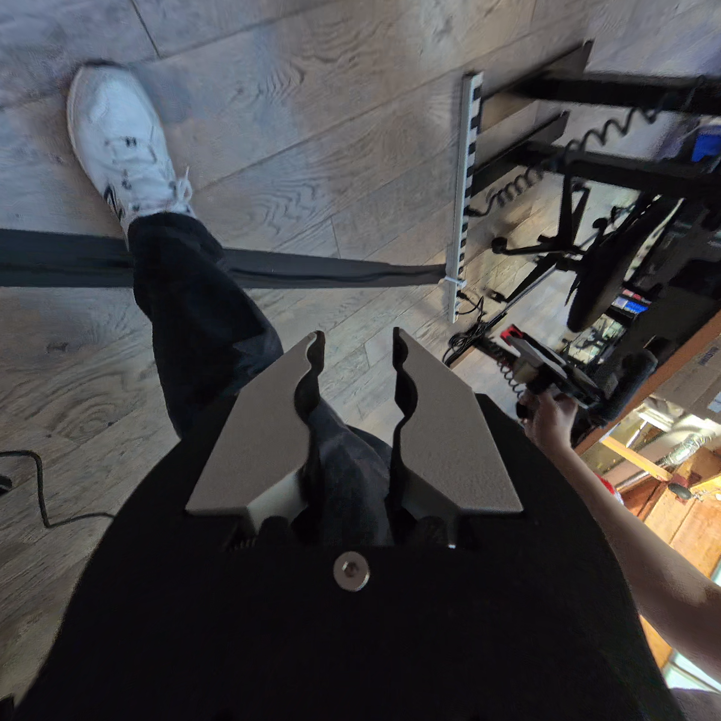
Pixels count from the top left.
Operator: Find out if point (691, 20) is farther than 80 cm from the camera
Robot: yes
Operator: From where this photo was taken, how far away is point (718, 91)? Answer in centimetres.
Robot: 67.5
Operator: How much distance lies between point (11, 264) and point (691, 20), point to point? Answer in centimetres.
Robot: 264.4
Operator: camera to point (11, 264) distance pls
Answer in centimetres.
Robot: 45.0
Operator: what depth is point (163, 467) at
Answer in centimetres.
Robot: 7.2
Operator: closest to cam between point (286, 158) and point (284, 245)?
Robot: point (286, 158)
